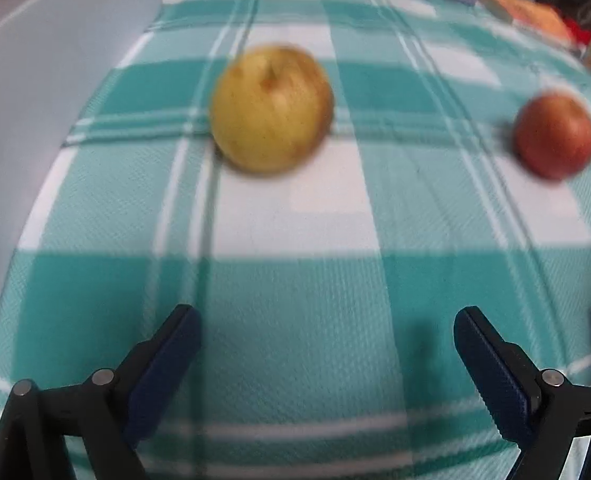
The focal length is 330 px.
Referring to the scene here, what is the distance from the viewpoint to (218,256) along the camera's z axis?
0.142 meters

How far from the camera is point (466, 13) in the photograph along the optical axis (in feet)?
1.229

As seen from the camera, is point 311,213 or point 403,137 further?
point 403,137

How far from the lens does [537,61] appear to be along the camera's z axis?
31.2cm

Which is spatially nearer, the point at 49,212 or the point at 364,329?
the point at 364,329

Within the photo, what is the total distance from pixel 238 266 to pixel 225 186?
0.046 meters

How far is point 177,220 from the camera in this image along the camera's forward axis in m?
0.151

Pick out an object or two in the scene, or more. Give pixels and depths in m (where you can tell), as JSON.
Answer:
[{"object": "white board", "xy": [30, 122]}, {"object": "yellow apple", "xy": [273, 109], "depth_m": 0.135}, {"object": "red apple", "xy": [555, 135], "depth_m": 0.154}]

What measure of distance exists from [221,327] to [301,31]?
272 mm

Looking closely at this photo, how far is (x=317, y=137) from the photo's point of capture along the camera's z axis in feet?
0.501

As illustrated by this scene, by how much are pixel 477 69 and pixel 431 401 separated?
0.307 m

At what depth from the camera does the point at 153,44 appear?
24.7cm

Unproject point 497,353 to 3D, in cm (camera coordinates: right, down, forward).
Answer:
(5.8, 3.4, 7.8)

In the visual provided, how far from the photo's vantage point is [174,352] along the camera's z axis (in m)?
0.094

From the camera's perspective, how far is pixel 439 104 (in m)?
0.214

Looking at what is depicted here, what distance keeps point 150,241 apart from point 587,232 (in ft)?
0.886

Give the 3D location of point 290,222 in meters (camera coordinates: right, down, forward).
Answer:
(-0.002, -0.008, 0.153)

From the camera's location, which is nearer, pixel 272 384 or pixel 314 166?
pixel 272 384
